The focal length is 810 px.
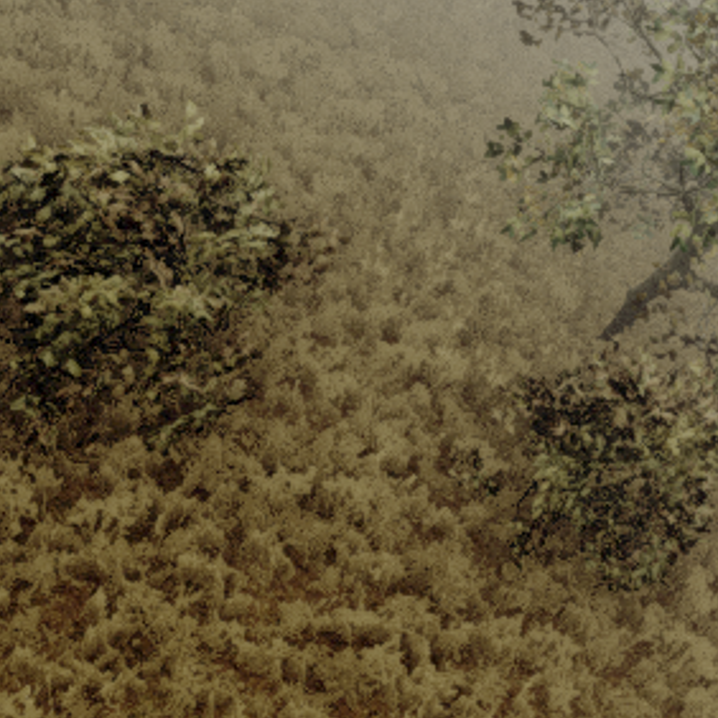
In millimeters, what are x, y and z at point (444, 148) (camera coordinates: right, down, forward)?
(1721, -3886, 15543)

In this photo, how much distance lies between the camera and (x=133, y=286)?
24.8 ft

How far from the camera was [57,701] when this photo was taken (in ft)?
21.7

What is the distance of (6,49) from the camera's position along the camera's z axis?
40.6ft

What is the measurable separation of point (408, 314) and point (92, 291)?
17.3ft

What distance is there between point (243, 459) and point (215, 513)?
0.63 meters

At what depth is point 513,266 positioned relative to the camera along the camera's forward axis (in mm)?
14052

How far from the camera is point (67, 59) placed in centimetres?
1306

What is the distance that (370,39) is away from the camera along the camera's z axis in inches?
705

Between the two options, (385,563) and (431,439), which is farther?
(431,439)

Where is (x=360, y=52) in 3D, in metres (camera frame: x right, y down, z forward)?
(0.21, -5.91, 16.66)

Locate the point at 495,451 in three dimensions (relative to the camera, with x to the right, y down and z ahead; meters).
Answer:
(1.70, 1.14, 9.74)

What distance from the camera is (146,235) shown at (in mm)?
7224

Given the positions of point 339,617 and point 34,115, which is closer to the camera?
point 339,617

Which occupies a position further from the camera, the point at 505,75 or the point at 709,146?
the point at 505,75

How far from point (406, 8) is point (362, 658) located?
1640 centimetres

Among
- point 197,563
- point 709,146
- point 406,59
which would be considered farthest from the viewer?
point 406,59

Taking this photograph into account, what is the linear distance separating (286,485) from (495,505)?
7.69 ft

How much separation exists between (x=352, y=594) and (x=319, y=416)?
2.43m

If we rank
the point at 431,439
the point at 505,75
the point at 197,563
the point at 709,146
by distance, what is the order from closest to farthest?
the point at 709,146 → the point at 197,563 → the point at 431,439 → the point at 505,75

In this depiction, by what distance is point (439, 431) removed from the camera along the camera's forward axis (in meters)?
10.4

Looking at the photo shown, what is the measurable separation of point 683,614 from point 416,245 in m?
6.56

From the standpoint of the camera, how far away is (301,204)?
1266 centimetres
